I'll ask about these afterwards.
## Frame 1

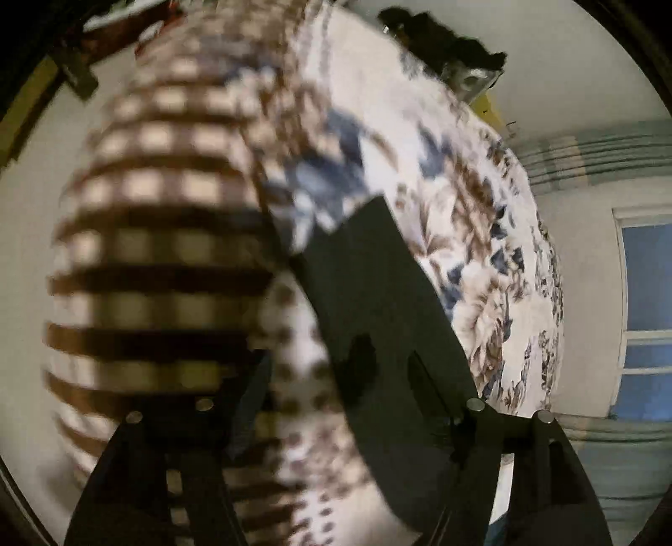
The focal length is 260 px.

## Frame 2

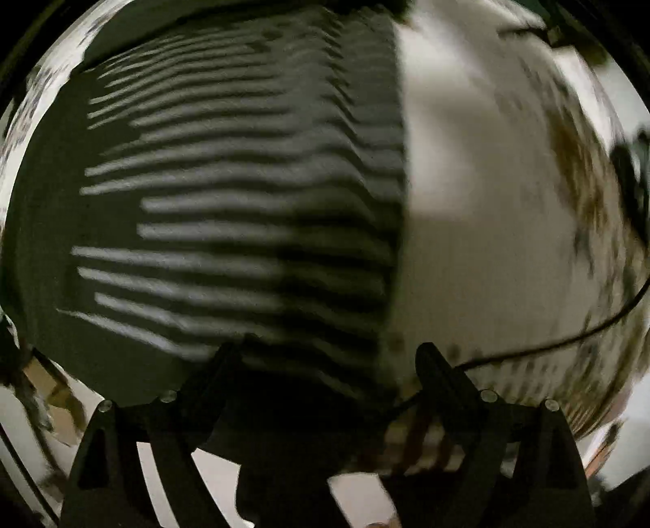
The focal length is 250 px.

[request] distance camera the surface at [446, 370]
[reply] 8.1 cm
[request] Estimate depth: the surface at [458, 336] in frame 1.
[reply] 22.4 cm
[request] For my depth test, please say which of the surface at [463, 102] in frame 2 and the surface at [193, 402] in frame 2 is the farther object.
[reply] the surface at [463, 102] in frame 2
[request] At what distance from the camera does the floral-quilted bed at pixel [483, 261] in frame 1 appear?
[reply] 27.3 cm
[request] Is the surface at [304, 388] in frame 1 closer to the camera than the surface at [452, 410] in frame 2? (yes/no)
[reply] no
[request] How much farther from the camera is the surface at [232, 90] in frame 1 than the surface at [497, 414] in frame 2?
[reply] 5.2 cm
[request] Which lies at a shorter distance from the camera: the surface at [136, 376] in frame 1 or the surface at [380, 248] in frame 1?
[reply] the surface at [136, 376] in frame 1
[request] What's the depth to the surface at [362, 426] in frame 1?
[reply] 14.2 cm
